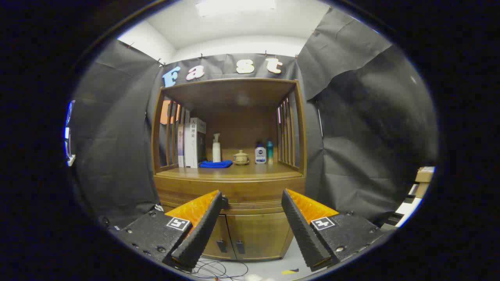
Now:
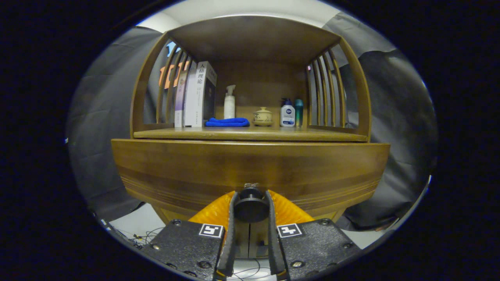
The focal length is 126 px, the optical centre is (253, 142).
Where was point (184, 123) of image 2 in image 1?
[185, 165]
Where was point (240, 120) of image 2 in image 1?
[223, 163]
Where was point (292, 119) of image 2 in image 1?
[263, 158]
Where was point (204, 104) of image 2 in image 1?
[198, 152]
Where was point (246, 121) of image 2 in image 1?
[227, 163]
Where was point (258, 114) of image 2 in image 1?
[236, 157]
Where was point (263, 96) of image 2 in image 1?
[243, 136]
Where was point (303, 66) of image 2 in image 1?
[274, 108]
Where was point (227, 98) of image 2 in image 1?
[215, 144]
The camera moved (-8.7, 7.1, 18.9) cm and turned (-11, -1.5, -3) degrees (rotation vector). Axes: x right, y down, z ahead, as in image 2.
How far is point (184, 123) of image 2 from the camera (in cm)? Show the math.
Match in image 1: (185, 165)
Lens distortion: too large to triangulate
Estimated depth ≈ 36.7 cm
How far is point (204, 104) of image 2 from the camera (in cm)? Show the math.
Match in image 1: (198, 152)
Lens distortion: too large to triangulate
Estimated depth ≈ 36.8 cm
